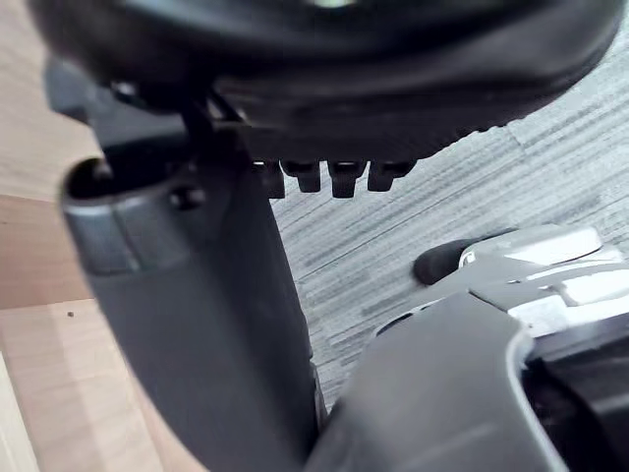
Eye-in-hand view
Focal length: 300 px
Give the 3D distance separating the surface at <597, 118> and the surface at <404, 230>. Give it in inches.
13.7 inches.

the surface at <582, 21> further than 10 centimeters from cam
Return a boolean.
False

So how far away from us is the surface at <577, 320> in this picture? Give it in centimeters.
7.9 centimeters.

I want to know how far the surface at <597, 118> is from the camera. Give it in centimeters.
47.2 centimeters.

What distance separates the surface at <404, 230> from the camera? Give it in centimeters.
57.0 centimeters.

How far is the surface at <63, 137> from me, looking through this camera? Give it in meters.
0.290 meters.

